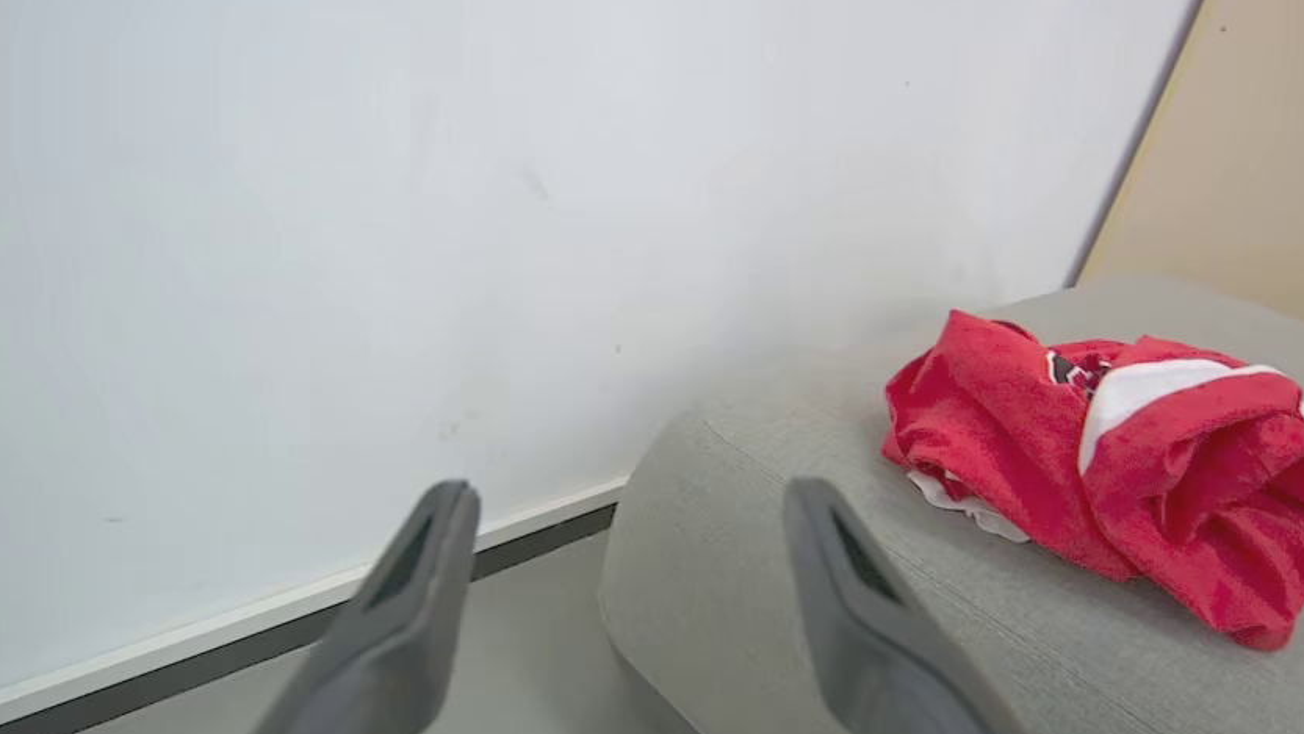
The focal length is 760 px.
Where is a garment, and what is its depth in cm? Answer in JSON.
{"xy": [1143, 451], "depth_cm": 38.1}
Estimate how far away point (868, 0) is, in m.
0.798
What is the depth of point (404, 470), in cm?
71.2
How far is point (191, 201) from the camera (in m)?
0.487
